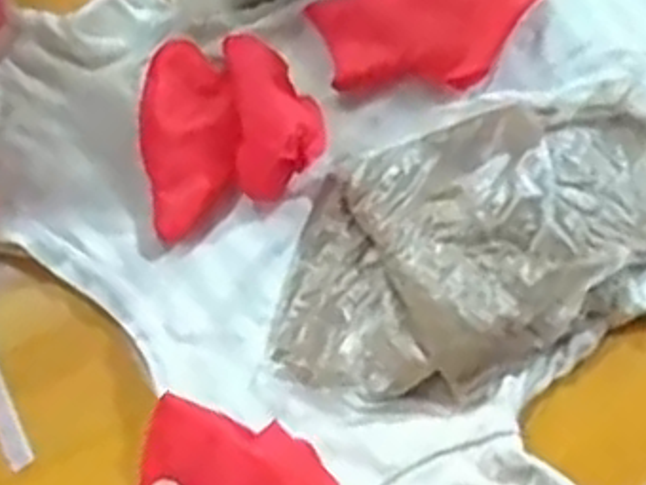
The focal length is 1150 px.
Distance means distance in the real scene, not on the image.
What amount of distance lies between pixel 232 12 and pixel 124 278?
0.453 feet

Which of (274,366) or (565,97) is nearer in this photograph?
(274,366)

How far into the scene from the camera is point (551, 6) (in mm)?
520

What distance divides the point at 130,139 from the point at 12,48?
7.1 centimetres

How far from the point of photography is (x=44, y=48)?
50.4 centimetres

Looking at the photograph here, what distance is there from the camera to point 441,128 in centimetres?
49.1

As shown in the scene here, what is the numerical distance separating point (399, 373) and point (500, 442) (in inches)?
1.76

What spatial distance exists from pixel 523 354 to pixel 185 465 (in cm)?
15.7

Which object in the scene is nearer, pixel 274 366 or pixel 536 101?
pixel 274 366

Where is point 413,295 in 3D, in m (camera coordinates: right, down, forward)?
(0.035, 0.021, 0.452)

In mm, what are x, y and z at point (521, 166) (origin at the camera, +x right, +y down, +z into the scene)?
(79, -30, 461)

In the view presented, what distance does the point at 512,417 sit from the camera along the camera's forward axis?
1.437 feet

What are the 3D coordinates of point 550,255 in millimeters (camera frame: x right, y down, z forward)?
(89, 5, 454)

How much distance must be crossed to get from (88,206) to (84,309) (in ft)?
0.144

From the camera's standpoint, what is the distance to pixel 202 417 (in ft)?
1.132

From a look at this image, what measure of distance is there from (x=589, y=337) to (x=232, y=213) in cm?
15.2

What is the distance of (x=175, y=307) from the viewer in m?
0.456

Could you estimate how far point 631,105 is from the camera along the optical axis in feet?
1.637

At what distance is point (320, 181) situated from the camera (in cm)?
47.6

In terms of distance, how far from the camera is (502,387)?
1.458ft

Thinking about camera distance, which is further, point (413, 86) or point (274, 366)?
point (413, 86)
